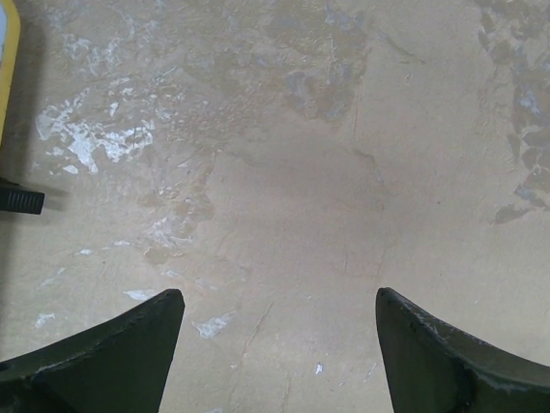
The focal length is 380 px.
### sideways offset the yellow-rimmed board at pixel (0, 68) vs gripper
I need it in centimeters.
My estimate is 15.0 cm left.

### Tool tip moves 7 cm along its heading. Still short of the yellow-rimmed board afterwards?
Yes.

